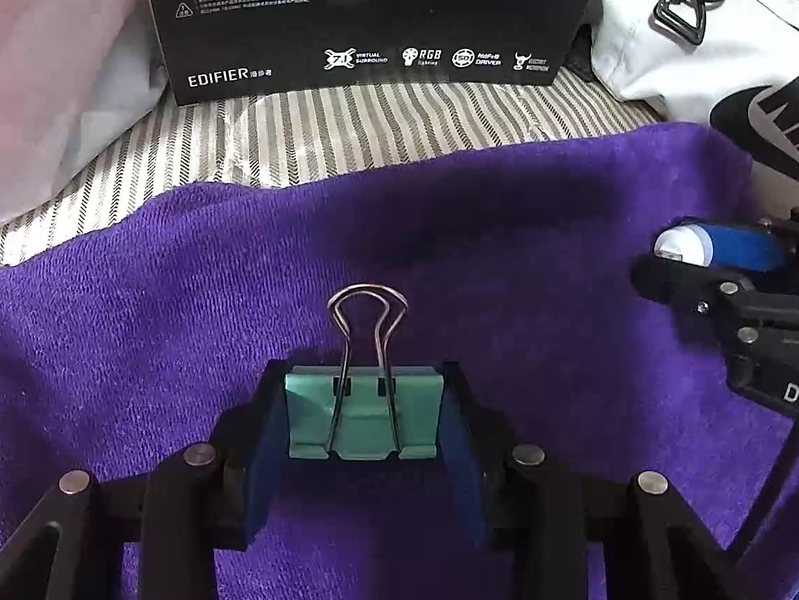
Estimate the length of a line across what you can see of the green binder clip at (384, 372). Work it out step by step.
Physical span ≈ 3.9 cm
Edge pixels: (289, 372), (437, 372)
Span in the image = 437 - 289 = 148 px
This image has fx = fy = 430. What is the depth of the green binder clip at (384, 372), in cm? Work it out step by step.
Depth = focal length * physical span / span in the image = 430 * 3.9 / 148 = 11.3 cm
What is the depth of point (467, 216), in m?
0.139
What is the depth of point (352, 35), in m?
0.173
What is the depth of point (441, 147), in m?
0.186
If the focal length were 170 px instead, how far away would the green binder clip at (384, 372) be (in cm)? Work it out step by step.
Depth = focal length * physical span / span in the image = 170 * 3.9 / 148 = 4.5 cm
